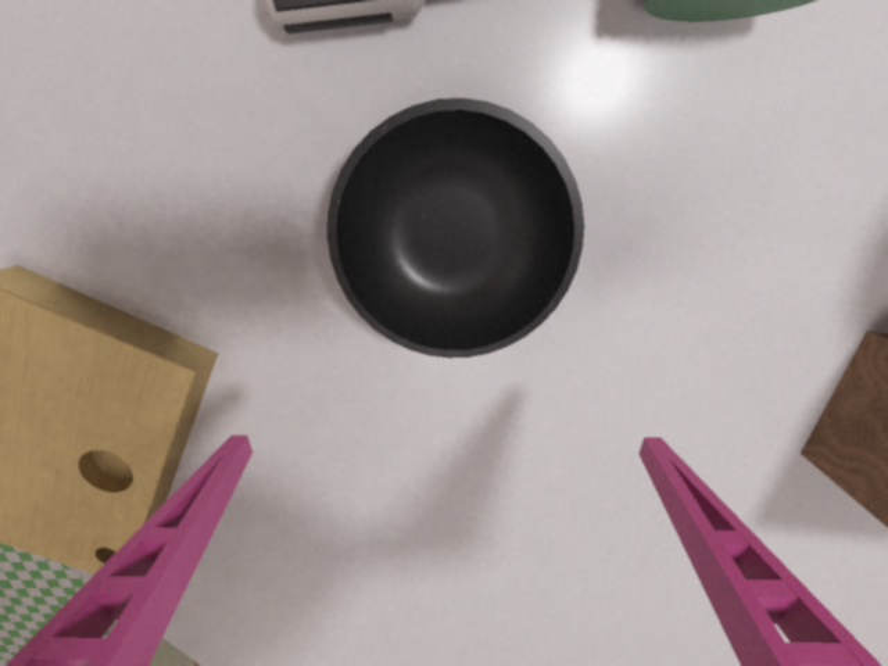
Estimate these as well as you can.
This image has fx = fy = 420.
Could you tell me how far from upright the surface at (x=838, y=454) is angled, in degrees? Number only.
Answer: 0
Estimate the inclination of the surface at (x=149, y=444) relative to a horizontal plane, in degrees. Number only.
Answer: 0
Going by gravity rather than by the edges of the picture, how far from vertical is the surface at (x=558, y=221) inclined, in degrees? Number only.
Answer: 26
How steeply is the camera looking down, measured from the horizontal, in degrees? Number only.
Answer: 68
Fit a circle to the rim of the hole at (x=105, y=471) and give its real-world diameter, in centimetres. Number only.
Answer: 2.3
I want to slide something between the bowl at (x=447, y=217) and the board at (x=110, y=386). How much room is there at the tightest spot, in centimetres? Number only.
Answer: 7.2
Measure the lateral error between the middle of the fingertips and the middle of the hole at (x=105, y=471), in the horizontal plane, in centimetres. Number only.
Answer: 15.6
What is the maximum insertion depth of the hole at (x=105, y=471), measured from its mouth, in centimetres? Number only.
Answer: 0.8
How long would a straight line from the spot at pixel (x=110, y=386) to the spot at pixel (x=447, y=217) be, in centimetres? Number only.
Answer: 14.6
